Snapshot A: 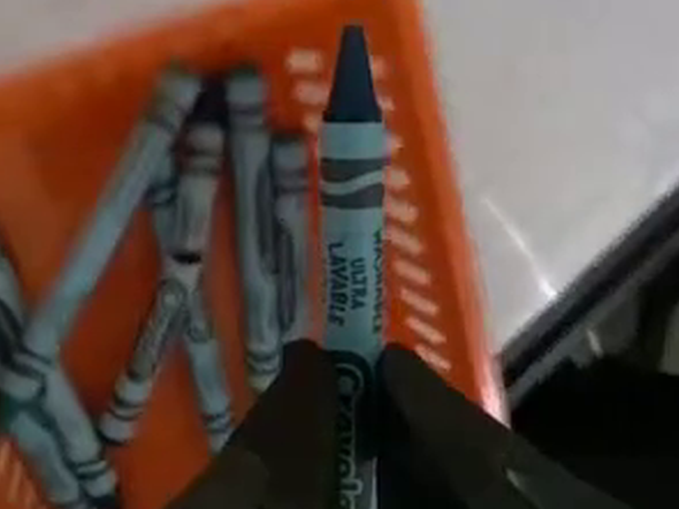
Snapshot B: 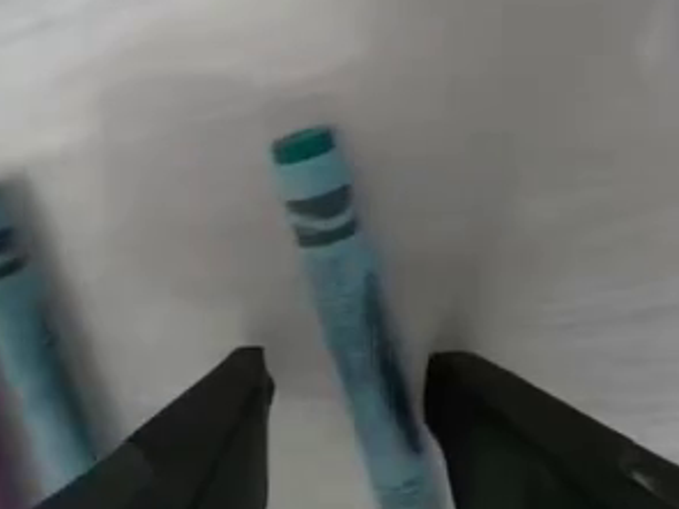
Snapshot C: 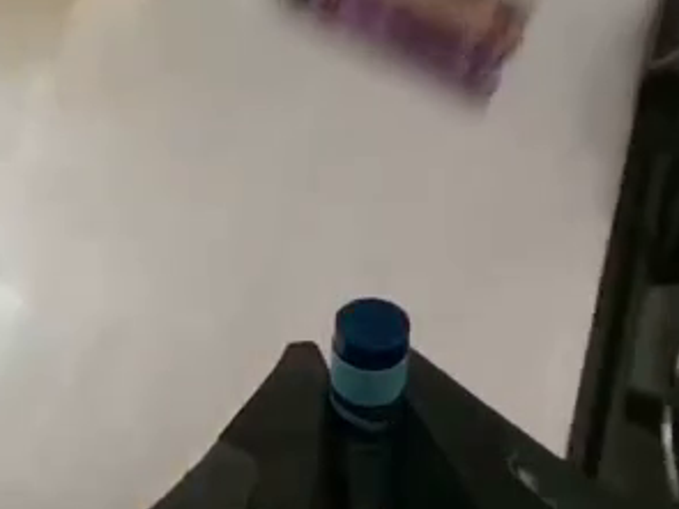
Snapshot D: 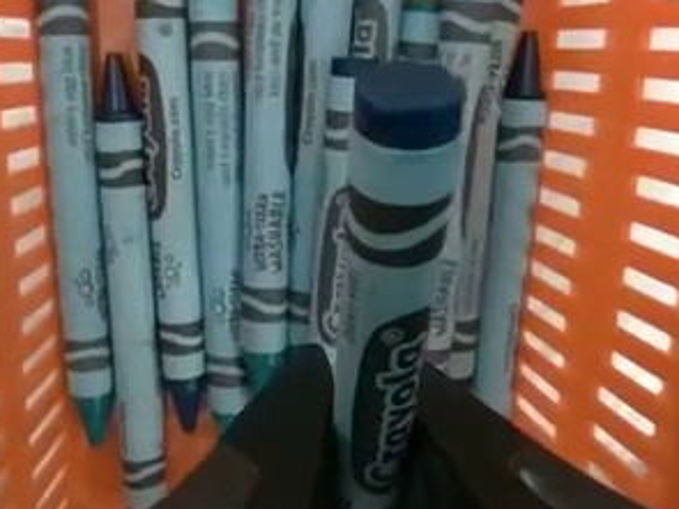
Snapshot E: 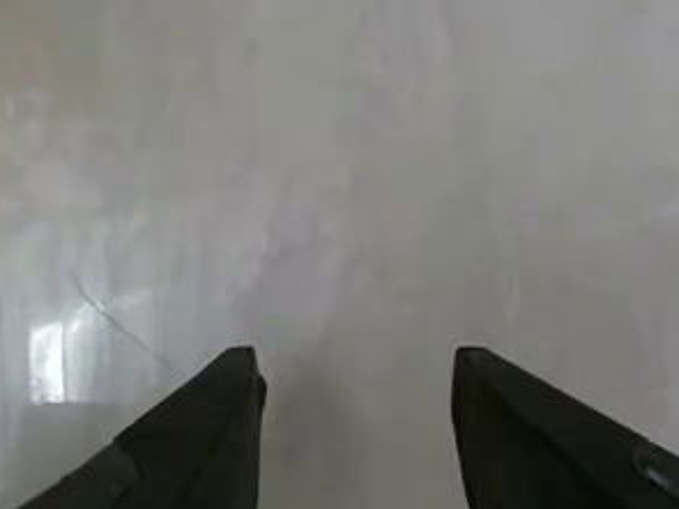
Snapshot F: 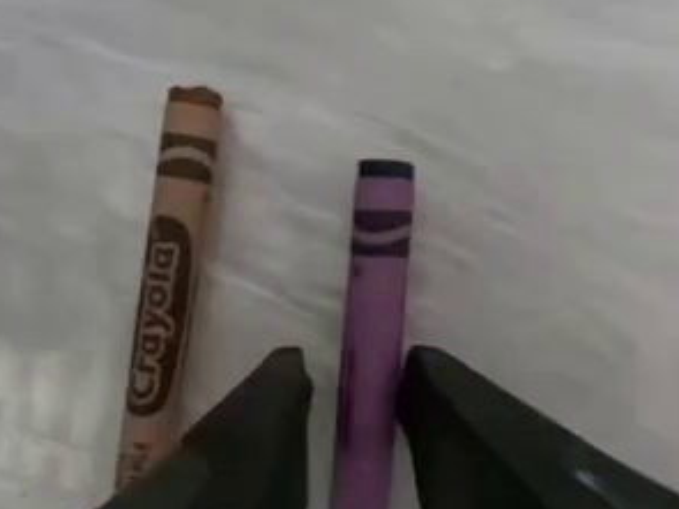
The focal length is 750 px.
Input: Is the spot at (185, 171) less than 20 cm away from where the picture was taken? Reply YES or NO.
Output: YES
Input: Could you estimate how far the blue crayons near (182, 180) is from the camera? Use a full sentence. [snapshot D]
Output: The camera sees the blue crayons near (182, 180) at a depth of 12.4 cm.
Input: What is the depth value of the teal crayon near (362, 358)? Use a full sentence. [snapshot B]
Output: The photo places the teal crayon near (362, 358) at a depth of 10.8 cm.
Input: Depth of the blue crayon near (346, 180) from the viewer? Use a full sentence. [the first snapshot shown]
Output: The depth of the blue crayon near (346, 180) is 9.1 cm.
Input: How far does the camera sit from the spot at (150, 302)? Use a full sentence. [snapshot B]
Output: In camera coordinates, the spot at (150, 302) has a depth of 11.2 cm.
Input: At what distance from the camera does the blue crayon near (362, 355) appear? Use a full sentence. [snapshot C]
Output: Along the camera's viewing axis, the blue crayon near (362, 355) is 8.4 cm out.
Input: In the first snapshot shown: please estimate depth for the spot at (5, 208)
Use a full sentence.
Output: The spot at (5, 208) appears at a camera distance of 14.2 cm.
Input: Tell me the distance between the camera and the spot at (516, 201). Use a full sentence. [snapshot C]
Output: The camera sees the spot at (516, 201) at a depth of 28.6 cm.
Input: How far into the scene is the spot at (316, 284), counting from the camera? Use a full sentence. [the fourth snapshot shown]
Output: The distance from the camera to the spot at (316, 284) is 12.6 cm.
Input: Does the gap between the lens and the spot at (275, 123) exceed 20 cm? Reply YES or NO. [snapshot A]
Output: NO
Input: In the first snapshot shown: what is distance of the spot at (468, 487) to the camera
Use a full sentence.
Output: The spot at (468, 487) has a depth from the camera of 6.6 cm.
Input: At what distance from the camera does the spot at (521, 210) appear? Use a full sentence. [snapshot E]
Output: By my estimate, the spot at (521, 210) is 13.7 cm from the camera.
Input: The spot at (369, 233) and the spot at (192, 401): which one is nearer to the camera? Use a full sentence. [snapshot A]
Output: Comparing the spot at (369, 233) with the spot at (192, 401), the nearer to the camera is the spot at (369, 233).
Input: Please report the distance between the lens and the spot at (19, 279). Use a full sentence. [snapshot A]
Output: The distance between the camera and the spot at (19, 279) comes out to 14.5 cm.
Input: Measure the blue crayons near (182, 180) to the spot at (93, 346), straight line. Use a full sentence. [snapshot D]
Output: The distance separating the blue crayons near (182, 180) and the spot at (93, 346) is roughly 3.4 cm.
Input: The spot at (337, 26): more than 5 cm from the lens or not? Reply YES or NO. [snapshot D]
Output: YES
